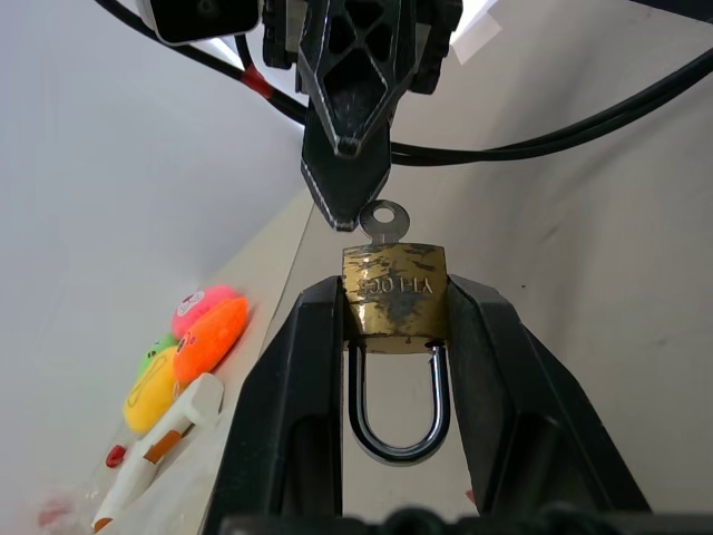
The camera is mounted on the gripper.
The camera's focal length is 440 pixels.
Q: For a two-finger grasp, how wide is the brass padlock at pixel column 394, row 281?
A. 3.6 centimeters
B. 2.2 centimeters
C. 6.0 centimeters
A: B.
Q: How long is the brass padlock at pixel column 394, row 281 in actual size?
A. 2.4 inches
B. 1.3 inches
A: B.
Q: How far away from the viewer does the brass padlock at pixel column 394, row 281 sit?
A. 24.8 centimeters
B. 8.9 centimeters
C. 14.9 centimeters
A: B.
